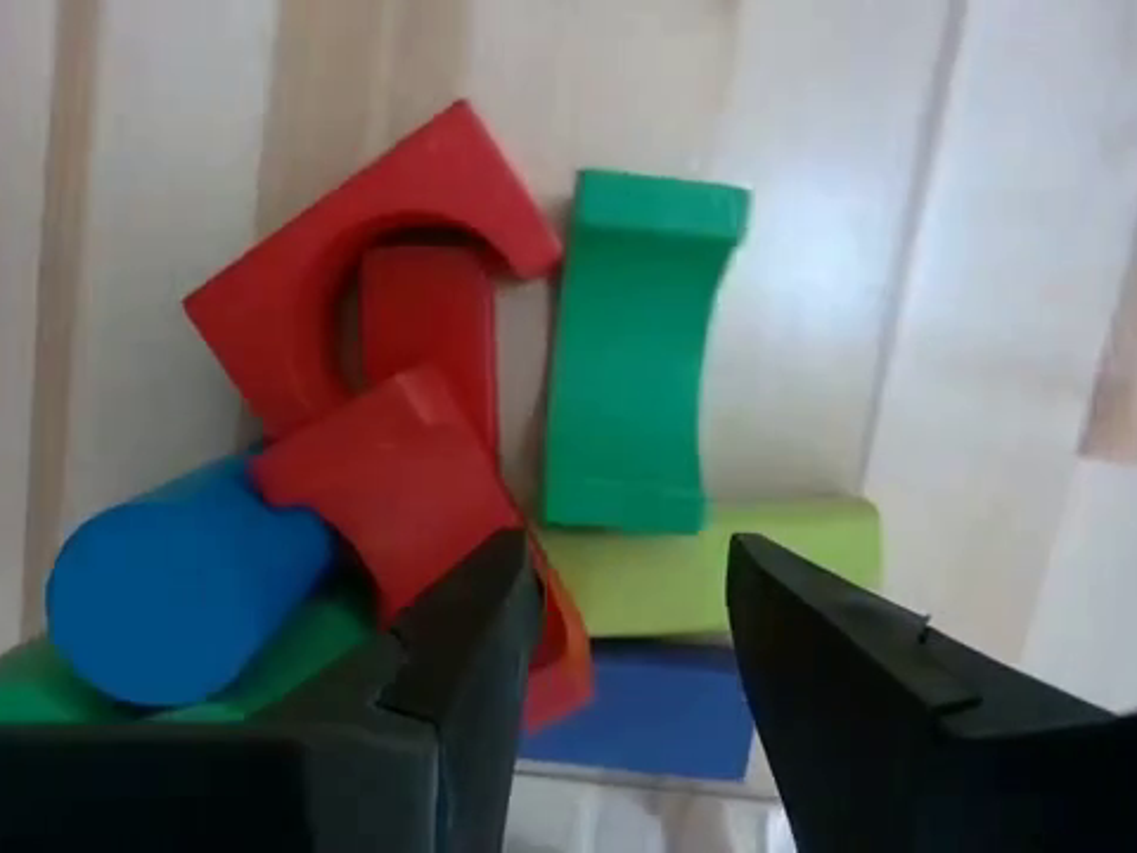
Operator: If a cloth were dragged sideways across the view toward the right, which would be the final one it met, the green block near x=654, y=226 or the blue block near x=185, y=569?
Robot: The green block
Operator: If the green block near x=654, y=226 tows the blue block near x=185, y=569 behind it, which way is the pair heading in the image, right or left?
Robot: Right
